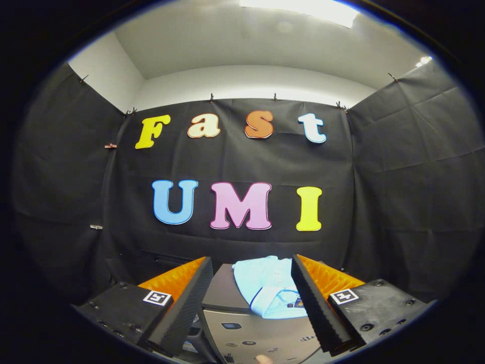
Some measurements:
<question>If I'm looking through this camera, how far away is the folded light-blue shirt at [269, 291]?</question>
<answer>roughly 30.9 cm</answer>
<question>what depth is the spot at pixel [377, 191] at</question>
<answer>roughly 76.1 cm</answer>
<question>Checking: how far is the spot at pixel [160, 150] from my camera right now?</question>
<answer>roughly 106.8 cm</answer>
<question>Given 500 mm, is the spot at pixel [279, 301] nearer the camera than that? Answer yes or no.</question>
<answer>yes</answer>
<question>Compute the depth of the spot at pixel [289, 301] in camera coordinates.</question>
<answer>roughly 25.7 cm</answer>
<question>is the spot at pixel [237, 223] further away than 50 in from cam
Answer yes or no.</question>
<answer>no</answer>
